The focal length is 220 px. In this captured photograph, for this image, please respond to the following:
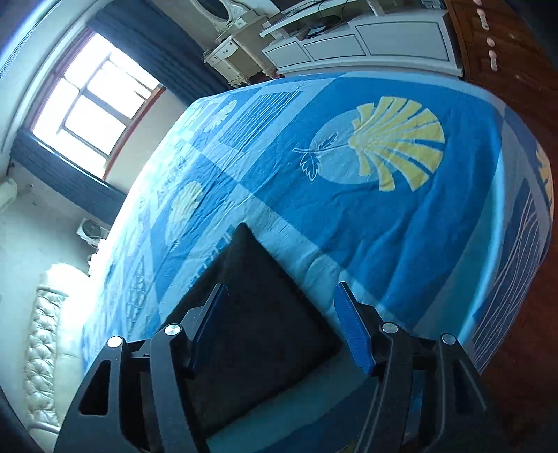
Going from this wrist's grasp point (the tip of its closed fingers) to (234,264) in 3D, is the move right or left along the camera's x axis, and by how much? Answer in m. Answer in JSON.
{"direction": "left", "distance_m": 0.045}

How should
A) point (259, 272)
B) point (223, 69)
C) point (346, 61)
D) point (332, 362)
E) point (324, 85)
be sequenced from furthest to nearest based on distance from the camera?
point (223, 69), point (346, 61), point (324, 85), point (259, 272), point (332, 362)

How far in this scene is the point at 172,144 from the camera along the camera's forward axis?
82.7 cm

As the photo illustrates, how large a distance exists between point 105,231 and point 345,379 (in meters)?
3.325

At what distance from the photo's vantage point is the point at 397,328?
2.80 inches

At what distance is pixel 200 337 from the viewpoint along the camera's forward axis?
0.073m

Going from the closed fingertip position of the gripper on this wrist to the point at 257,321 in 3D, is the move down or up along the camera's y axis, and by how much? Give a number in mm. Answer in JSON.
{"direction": "down", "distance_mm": 32}

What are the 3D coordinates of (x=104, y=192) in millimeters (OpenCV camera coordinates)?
(-2537, -582, 2212)

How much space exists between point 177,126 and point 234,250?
129.3 centimetres

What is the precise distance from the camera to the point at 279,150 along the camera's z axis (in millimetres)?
242

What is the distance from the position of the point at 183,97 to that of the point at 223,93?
2.301 meters

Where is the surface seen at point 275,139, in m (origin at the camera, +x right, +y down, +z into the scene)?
(-0.009, -0.122, 0.260)

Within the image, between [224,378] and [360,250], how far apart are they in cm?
15.2

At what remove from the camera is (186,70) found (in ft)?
6.665

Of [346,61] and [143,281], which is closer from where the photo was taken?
[143,281]

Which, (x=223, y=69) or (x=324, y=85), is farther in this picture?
(x=223, y=69)

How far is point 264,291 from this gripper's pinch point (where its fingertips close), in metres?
0.038

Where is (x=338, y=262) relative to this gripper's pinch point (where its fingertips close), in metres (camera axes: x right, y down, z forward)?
(0.037, -0.016, 0.014)

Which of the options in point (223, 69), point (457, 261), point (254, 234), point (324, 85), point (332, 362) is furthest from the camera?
point (223, 69)

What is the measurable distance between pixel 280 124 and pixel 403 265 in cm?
24.6

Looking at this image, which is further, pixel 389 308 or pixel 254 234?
pixel 254 234

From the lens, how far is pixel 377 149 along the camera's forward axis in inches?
6.30

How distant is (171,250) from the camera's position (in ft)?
1.029

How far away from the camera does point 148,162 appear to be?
4.089 ft

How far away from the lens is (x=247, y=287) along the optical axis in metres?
0.173

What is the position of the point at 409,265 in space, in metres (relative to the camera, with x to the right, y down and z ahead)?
(0.078, 0.020, 0.113)

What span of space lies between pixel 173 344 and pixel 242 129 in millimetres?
366
